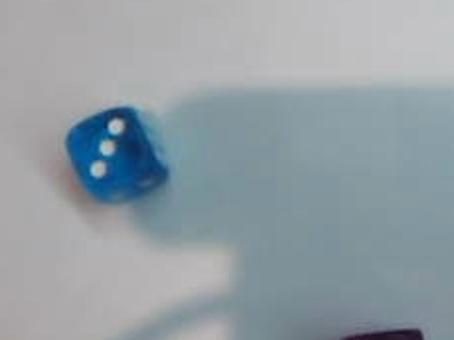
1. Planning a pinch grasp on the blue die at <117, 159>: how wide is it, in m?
About 0.012m
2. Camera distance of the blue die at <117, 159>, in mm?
About 135mm
